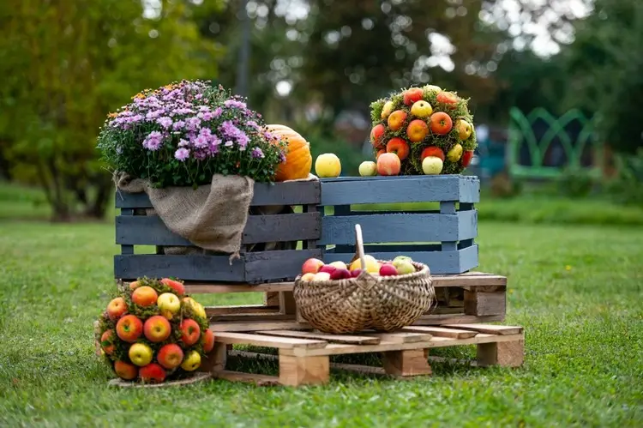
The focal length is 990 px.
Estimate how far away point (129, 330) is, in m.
5.375
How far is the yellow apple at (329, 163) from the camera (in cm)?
684.0
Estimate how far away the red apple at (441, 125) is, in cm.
674.6
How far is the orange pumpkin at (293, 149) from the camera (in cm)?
641.8
